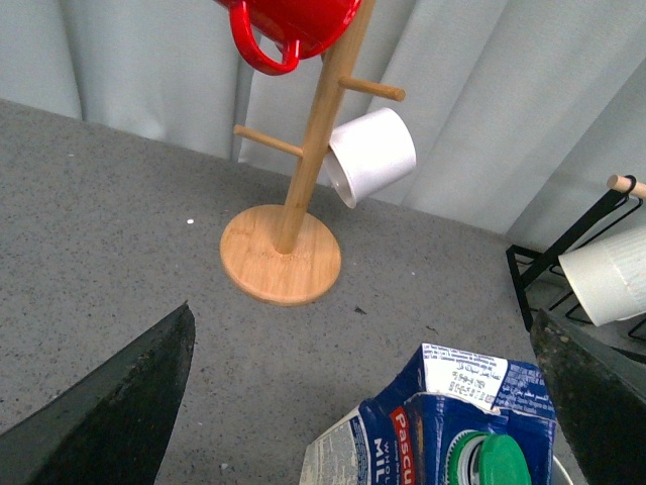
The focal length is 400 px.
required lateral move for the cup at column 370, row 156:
Right
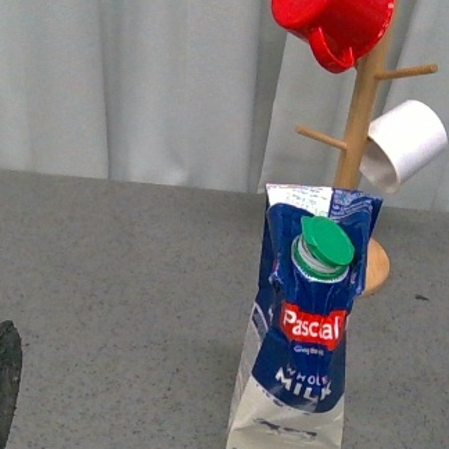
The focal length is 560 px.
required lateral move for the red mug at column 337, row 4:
Right
